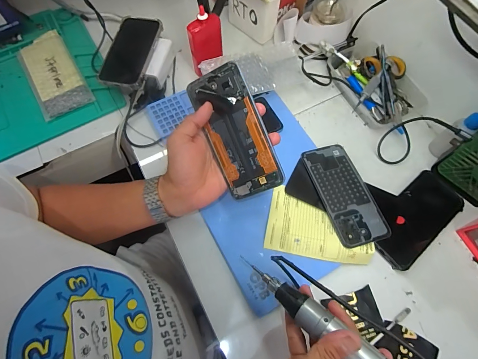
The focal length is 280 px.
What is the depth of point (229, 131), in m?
0.374
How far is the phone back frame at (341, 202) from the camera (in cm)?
44.5
